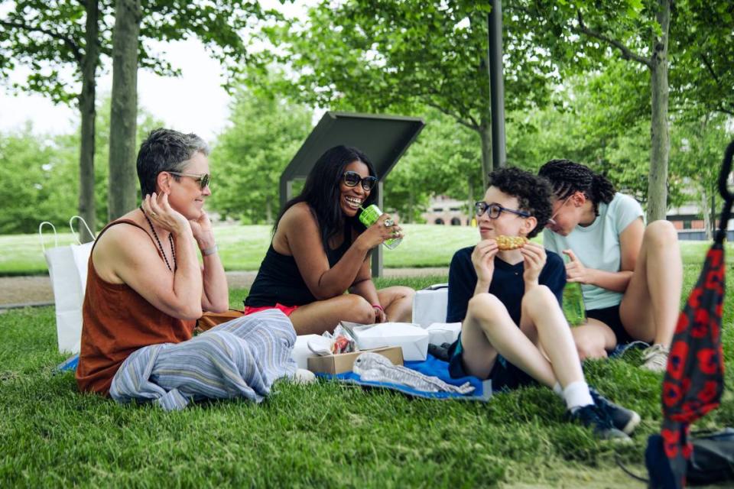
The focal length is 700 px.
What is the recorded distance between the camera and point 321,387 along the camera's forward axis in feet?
11.5

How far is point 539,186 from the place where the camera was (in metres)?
3.40

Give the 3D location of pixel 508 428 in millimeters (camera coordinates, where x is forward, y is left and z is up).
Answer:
(2738, -558, -724)

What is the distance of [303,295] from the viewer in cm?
468

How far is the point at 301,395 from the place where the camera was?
3.40 meters

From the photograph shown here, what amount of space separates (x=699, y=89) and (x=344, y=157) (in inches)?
511

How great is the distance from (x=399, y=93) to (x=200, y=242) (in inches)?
428

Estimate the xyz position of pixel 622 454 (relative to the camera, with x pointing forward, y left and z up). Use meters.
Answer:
(2.43, -0.89, -0.73)

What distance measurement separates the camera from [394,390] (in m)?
3.41

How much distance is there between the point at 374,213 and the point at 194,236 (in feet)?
4.01

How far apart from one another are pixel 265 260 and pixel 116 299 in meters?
1.52

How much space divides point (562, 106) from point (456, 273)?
42.4 feet

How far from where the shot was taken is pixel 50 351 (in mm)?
5332

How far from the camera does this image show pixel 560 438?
2.56 meters

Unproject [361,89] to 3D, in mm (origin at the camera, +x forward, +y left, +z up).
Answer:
(13953, 115, 3119)

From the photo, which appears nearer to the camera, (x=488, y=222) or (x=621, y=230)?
(x=488, y=222)

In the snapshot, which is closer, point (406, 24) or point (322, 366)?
point (322, 366)

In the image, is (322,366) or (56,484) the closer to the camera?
(56,484)

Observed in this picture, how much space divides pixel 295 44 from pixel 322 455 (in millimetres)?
12612

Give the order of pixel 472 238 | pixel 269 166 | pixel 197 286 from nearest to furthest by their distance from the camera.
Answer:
pixel 197 286 < pixel 472 238 < pixel 269 166

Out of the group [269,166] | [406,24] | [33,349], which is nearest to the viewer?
[33,349]

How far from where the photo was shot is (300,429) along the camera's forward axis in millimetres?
2963

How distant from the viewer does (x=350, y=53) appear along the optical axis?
13.8 metres
